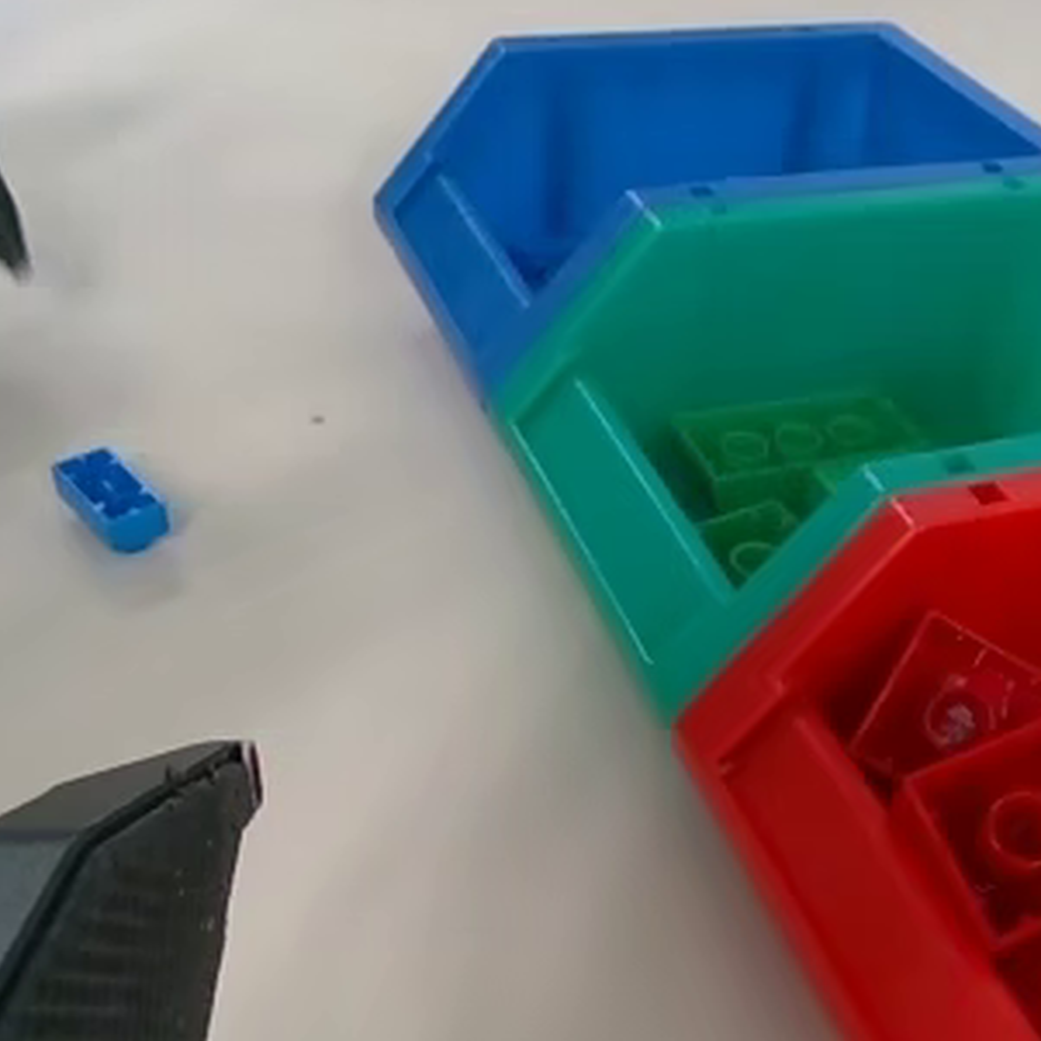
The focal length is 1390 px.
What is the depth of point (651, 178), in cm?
44.0
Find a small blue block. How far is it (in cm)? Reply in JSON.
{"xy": [98, 485], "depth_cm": 33.3}
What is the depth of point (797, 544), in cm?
26.3
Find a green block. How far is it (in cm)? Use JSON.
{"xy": [783, 371], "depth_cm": 35.9}
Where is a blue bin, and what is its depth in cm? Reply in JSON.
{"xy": [568, 136], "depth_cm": 42.0}
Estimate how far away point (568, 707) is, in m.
0.308
